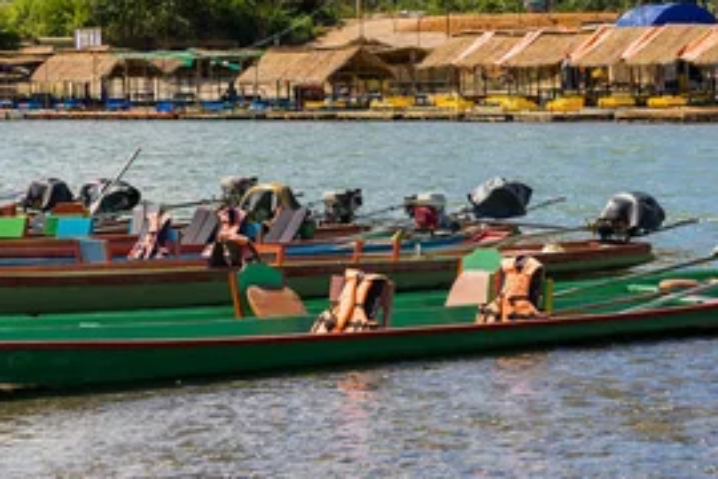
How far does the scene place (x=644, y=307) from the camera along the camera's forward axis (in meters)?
16.4

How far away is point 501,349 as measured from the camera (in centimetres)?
1534

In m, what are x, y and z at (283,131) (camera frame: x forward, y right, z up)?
(61.42, -2.57, 3.66)

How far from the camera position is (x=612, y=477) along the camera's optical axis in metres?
11.2

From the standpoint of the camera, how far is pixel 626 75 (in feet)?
228

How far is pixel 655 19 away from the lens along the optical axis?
211ft

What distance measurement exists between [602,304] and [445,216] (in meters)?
6.02

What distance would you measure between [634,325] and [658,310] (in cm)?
28

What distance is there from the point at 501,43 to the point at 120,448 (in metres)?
56.5

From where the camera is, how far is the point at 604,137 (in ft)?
174

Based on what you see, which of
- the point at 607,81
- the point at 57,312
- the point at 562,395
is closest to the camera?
the point at 562,395

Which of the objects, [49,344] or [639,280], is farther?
[639,280]

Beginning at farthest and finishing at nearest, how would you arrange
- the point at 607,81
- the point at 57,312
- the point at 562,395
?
the point at 607,81
the point at 57,312
the point at 562,395

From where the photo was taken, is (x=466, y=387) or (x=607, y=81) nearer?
(x=466, y=387)

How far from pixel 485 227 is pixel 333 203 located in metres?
2.12

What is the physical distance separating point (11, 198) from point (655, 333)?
47.6 feet

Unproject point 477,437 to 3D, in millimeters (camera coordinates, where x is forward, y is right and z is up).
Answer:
(12338, 790, -1328)

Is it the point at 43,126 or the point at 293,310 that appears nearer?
the point at 293,310

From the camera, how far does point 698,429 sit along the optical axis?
41.7ft

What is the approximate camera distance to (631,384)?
47.0 ft

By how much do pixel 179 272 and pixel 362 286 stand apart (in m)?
3.07

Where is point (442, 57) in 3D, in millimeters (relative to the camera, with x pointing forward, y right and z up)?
(69529, 3212, 6989)

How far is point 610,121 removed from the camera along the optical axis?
59.8 m
